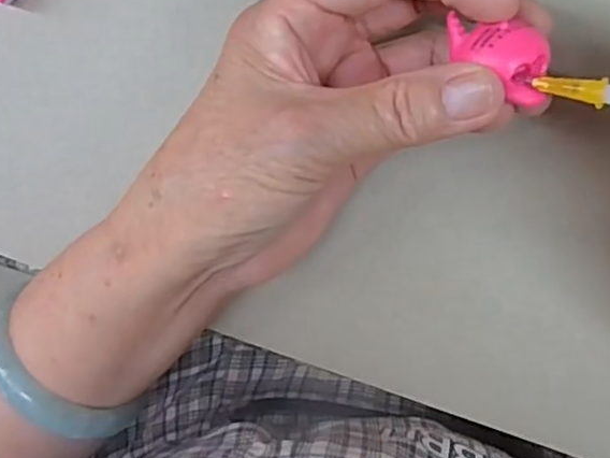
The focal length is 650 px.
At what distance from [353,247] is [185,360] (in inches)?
5.62

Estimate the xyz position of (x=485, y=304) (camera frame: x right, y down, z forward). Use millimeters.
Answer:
(69, 28, 255)

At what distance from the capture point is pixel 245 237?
0.615 ft

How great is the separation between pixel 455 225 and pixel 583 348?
0.07 m

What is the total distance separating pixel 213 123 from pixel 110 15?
97mm

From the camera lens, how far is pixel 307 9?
7.32 inches

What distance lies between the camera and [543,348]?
259mm

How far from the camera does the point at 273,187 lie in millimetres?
179

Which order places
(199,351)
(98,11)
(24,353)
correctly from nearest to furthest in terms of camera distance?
(24,353)
(98,11)
(199,351)

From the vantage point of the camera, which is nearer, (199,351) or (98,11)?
(98,11)

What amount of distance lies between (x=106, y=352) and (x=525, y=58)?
158 mm

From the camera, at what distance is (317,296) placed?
0.26 metres

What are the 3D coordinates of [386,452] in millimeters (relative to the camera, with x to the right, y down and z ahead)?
(26, 73, 223)

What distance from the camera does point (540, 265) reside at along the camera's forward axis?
0.824ft

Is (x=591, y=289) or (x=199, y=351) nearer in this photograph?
(x=591, y=289)

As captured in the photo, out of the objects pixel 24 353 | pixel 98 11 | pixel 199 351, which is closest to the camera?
pixel 24 353

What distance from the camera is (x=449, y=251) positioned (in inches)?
9.85

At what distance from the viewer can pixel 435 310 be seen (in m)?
0.26

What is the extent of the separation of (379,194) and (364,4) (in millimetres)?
77

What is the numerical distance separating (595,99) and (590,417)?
147mm

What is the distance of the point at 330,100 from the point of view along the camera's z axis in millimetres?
176

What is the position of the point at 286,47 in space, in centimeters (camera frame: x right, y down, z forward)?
(-0.6, -5.4, 18.6)

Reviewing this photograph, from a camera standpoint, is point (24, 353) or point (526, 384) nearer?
point (24, 353)
